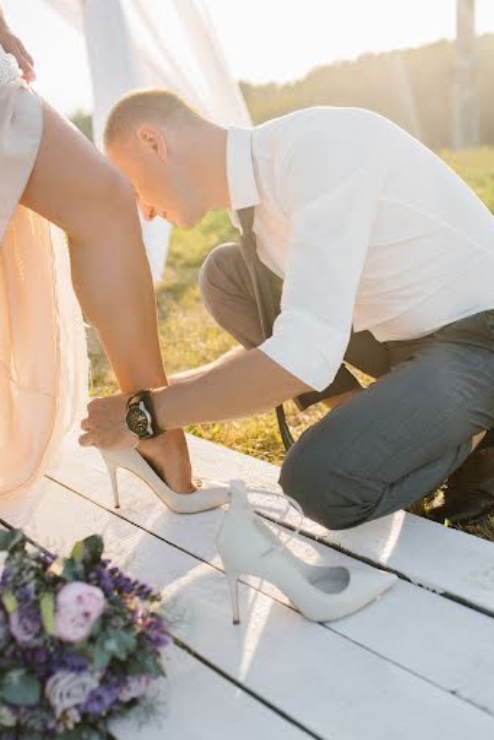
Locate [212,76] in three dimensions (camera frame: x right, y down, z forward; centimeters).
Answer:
(-15, -131, 420)

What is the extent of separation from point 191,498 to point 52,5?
2.74 meters

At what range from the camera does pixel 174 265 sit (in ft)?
17.7

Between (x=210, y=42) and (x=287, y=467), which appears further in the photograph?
(x=210, y=42)

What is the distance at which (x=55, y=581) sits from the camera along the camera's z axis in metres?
1.34

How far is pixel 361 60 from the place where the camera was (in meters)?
11.3

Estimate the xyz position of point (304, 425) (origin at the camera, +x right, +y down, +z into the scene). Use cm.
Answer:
(17, 16, 267)

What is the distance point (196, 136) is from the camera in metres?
1.84

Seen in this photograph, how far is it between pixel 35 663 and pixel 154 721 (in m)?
0.19

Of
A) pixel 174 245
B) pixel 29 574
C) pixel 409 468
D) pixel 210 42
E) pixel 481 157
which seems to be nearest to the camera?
pixel 29 574

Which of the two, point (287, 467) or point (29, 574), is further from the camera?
point (287, 467)

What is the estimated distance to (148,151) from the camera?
1871mm

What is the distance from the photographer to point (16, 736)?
1280 millimetres

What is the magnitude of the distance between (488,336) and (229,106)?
275 centimetres

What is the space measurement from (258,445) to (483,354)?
0.87 m

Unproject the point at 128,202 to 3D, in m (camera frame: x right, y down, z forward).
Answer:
(-0.24, -0.33, 1.88)

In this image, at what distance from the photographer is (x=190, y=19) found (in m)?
4.04

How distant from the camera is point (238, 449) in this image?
2551 millimetres

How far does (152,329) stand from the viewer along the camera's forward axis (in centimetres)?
192

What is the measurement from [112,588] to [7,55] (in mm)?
1115

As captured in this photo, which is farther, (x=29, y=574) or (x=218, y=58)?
(x=218, y=58)

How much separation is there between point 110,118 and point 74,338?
0.63 m

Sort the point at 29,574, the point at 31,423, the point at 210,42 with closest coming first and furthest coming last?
1. the point at 29,574
2. the point at 31,423
3. the point at 210,42
